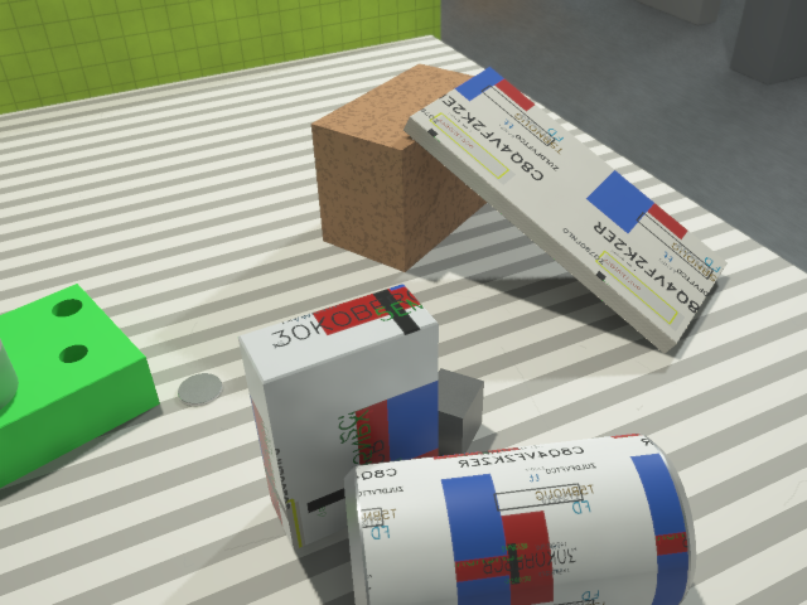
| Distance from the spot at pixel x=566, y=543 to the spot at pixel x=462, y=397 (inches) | 4.3 in |
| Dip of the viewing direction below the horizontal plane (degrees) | 38 degrees |
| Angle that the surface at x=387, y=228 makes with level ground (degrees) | 90 degrees |
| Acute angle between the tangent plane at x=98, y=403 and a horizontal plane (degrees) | 90 degrees |
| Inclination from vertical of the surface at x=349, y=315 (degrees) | 90 degrees |
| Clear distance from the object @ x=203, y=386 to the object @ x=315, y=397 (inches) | 3.0 in |
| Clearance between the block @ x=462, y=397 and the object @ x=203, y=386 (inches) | 4.4 in |
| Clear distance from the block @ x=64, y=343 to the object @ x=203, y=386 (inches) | 0.4 in |
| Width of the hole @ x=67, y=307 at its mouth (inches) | 0.6 in |
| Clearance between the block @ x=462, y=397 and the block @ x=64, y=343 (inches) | 5.5 in |
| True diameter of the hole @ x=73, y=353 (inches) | 0.6 in |
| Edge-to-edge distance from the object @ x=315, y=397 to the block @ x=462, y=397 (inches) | 0.2 in |
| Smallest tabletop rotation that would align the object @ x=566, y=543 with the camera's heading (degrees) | 84 degrees |
